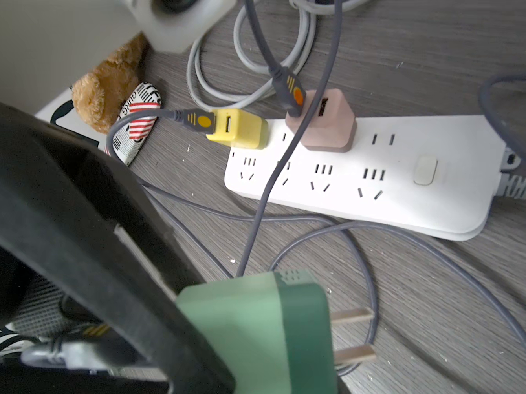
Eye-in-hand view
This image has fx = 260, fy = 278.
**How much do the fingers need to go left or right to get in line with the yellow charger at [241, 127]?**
Left by 20mm

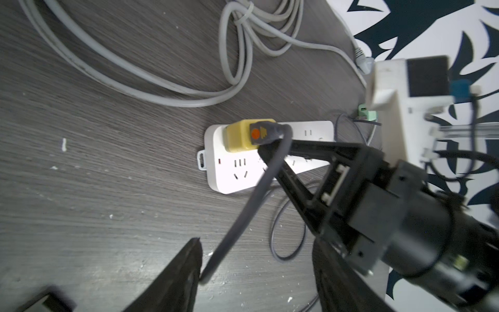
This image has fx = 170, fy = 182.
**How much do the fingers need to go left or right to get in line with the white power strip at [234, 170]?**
Left by 22mm

